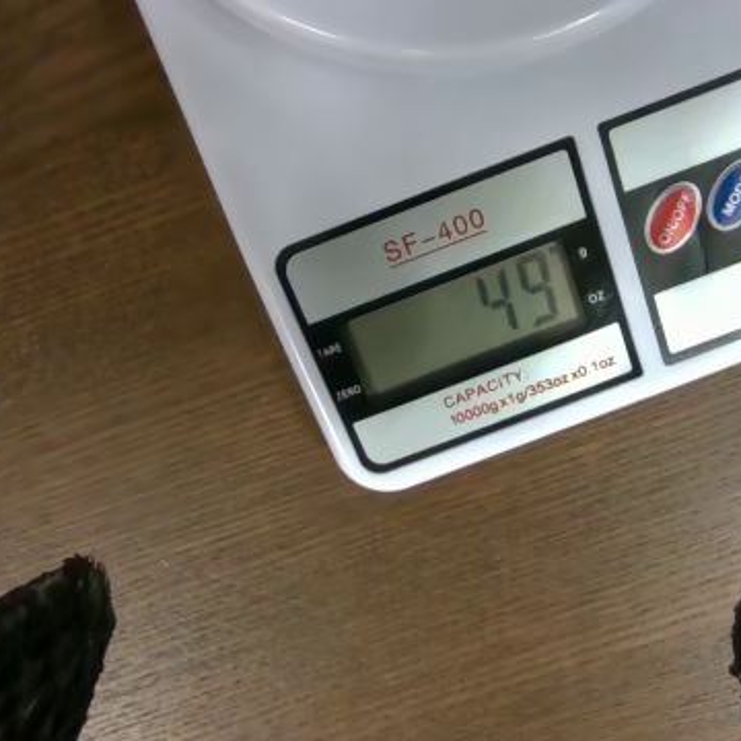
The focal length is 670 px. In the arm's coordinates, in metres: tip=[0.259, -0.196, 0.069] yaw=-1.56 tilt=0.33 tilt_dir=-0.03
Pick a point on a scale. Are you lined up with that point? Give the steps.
Scale: at (569, 196)
Where the gripper would land: (427, 480)
Gap right in the picture ≈ 0.030 m
Gap up in the picture ≈ 0.066 m
Picture right, in the arm's axes = (cos(yaw), sin(yaw)) = (cos(-1.56), sin(-1.56)) = (0.011, -1.000)
Picture up, in the arm's axes = (-sin(yaw), cos(yaw)) = (1.000, 0.011)
Move = gap right · picture right + gap up · picture up = 0.030 · (0.011, -1.000) + 0.066 · (1.000, 0.011) = (0.066, -0.029) m
New position = tip + move = (0.259, -0.196) + (0.066, -0.029) = (0.325, -0.225) m
Length of the move = √(0.066² + (-0.029)²) = 0.072 m
Lined up (within 0.02 m)? 0.072 ≥ 0.02, so no
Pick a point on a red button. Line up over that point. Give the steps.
Red button: at (674, 215)
Where the gripper would land: (427, 480)
Gap right in the picture ≈ 0.054 m
Gap up in the picture ≈ 0.062 m
Picture right, in the arm's axes = (cos(yaw), sin(yaw)) = (cos(-1.56), sin(-1.56)) = (0.011, -1.000)
Picture up, in the arm's axes = (-sin(yaw), cos(yaw)) = (1.000, 0.011)
Move = gap right · picture right + gap up · picture up = 0.054 · (0.011, -1.000) + 0.062 · (1.000, 0.011) = (0.063, -0.053) m
New position = tip + move = (0.259, -0.196) + (0.063, -0.053) = (0.322, -0.249) m
Length of the move = √(0.063² + (-0.053)²) = 0.082 m
Already lined up (within 0.02 m)? 0.082 ≥ 0.02, so no
